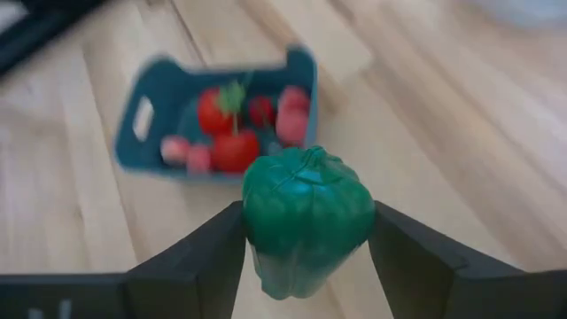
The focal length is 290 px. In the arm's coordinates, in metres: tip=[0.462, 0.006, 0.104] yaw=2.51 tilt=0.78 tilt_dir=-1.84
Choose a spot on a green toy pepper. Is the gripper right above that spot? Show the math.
Green toy pepper: pixel (305, 217)
Spot straight below the gripper: (309, 210)
Gap right in the image: about 0.005 m
Gap up in the image: about -0.006 m
Image right, in the arm's axes = (cos(yaw), sin(yaw)) = (cos(2.51), sin(2.51)) = (-0.807, 0.590)
Image up, in the arm's axes = (-sin(yaw), cos(yaw)) = (-0.590, -0.807)
Move = gap right * image right + gap up * image up = 0.005 * (-0.807, 0.590) + (-0.006) * (-0.590, -0.807) = (0.000, 0.008) m
Goal = tip + move = (0.462, 0.006) + (0.000, 0.008) = (0.462, 0.014) m
Length of the move = sqrt(0.000^2 + 0.008^2) = 0.008 m
Lined up (within 0.02 m)? 0.008 < 0.02, so yes
